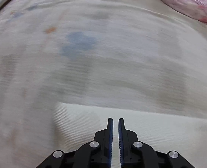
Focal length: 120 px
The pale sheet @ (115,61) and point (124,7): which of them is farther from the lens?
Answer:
point (124,7)
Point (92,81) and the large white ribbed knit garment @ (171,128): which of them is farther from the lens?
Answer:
point (92,81)
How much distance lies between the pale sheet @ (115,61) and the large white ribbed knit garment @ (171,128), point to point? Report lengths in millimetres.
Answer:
179 millimetres
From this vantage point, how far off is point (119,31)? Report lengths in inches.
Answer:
11.7 inches
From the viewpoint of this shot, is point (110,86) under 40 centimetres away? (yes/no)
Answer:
yes
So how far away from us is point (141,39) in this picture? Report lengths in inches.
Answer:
11.2 inches
